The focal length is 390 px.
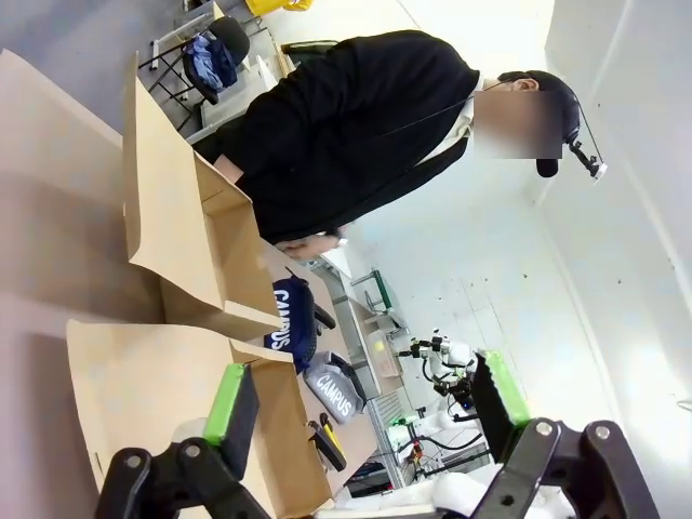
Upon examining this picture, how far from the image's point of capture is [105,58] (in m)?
1.71

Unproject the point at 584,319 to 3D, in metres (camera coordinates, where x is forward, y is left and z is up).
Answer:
(3.174, -2.225, -0.506)

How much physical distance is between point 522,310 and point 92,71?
3.78 m

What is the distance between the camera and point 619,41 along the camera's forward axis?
66.36 inches

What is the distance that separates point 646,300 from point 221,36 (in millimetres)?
3372

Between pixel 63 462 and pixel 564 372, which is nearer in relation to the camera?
pixel 63 462

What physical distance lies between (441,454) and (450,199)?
2.48m

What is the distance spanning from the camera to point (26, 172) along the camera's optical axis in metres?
0.29

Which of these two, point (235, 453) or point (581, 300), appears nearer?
point (235, 453)

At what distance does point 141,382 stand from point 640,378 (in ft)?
11.19

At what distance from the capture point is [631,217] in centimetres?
221.9

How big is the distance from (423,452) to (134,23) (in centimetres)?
357.4

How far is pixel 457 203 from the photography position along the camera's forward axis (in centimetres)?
388.7

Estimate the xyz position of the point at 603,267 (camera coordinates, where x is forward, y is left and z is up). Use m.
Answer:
(2.759, -2.131, -0.019)

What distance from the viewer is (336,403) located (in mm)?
890

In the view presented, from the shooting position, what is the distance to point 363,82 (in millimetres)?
721

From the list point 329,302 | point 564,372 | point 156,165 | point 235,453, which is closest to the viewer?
point 235,453

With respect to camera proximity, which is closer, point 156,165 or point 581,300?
point 156,165

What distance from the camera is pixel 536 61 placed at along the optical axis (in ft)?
9.21

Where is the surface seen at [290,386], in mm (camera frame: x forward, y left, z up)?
(575, 85, -185)

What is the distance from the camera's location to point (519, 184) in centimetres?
366.2

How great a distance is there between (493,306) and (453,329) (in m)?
0.44

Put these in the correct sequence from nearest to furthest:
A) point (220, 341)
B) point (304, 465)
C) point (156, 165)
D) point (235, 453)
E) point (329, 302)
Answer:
point (235, 453), point (156, 165), point (220, 341), point (304, 465), point (329, 302)
